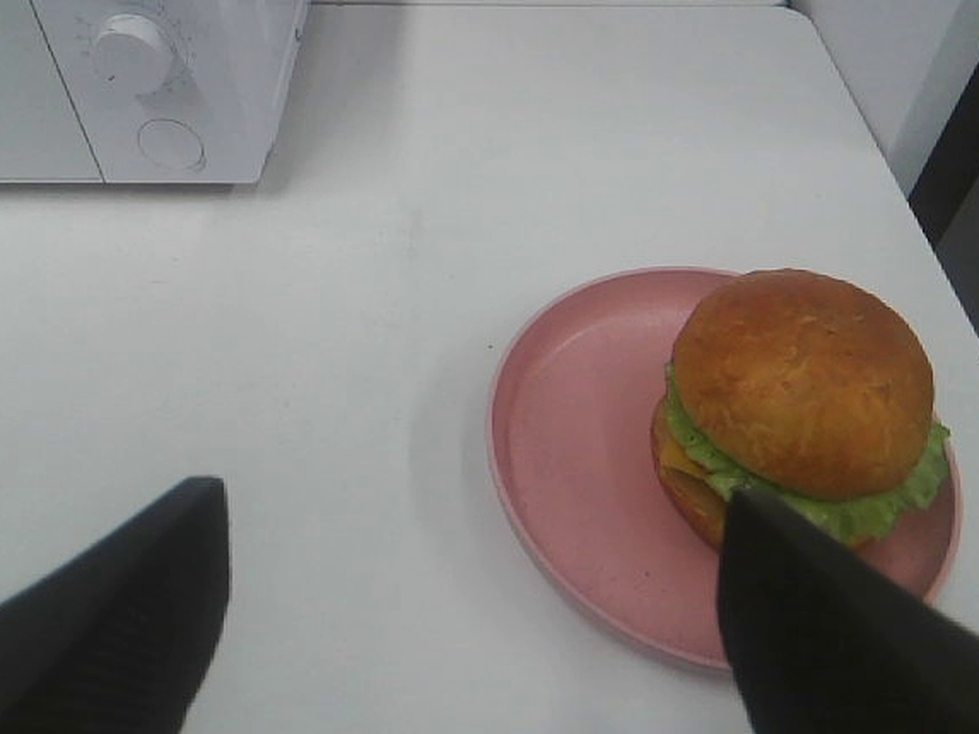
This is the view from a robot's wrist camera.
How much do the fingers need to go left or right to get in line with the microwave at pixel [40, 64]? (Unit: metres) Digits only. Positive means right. -0.221
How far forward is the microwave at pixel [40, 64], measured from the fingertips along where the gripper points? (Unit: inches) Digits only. 14.4
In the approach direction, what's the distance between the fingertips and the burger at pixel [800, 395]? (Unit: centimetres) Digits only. 18.8
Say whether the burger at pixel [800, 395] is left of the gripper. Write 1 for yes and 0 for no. 0
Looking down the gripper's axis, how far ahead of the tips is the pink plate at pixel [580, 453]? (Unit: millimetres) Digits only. 252
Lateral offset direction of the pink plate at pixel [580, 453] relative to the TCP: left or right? right
